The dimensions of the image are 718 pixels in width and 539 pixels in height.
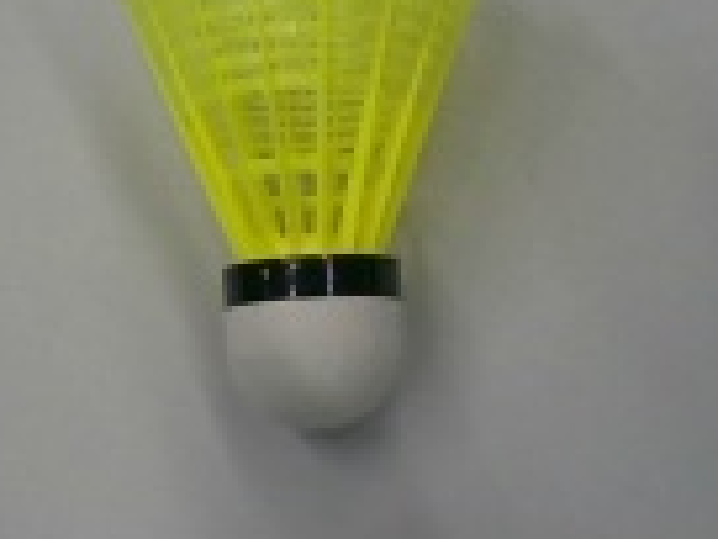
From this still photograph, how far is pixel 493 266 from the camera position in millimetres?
188

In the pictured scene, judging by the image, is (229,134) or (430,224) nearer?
(229,134)

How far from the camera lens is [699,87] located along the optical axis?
199 millimetres

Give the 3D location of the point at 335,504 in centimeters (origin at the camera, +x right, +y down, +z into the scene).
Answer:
(-0.4, 3.6, 17.4)

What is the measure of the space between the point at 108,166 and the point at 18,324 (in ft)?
0.104

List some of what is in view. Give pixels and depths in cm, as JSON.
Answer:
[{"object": "yellow shuttlecock", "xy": [308, 124], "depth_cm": 16.1}]

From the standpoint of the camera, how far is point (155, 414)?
0.181 m

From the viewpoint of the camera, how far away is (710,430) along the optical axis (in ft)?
0.573

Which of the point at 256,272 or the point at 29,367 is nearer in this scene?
the point at 256,272

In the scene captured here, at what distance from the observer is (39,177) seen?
0.653ft

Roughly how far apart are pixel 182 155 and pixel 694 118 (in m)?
0.088

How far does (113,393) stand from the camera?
183mm

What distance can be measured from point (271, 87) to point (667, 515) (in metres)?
0.085

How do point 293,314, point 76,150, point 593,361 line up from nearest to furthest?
1. point 293,314
2. point 593,361
3. point 76,150

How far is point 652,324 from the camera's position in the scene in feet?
0.597

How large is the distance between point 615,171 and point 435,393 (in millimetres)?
49

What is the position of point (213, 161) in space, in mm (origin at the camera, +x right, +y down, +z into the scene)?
(-21, -16, 166)

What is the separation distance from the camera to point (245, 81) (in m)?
0.161
